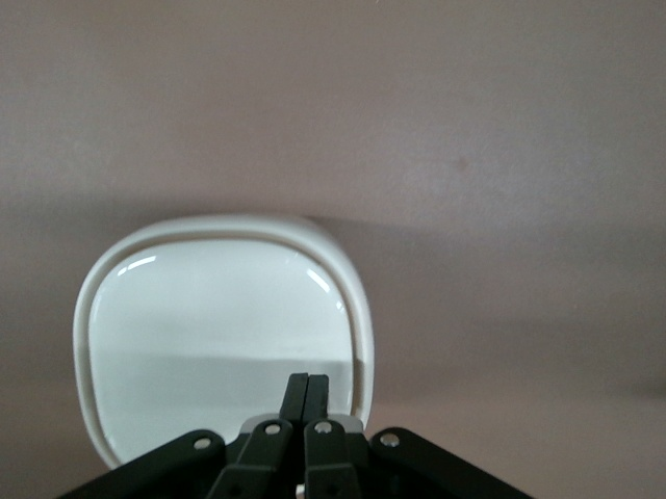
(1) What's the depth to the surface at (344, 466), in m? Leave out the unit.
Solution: 0.084
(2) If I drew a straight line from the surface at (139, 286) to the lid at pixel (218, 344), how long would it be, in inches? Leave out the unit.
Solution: 1.6
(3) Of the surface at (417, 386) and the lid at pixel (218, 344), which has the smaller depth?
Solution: lid at pixel (218, 344)
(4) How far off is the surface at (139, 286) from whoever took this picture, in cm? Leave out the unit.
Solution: 17.0
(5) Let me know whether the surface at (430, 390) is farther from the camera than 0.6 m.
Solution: No.
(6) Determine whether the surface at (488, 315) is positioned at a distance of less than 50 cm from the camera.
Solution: Yes.
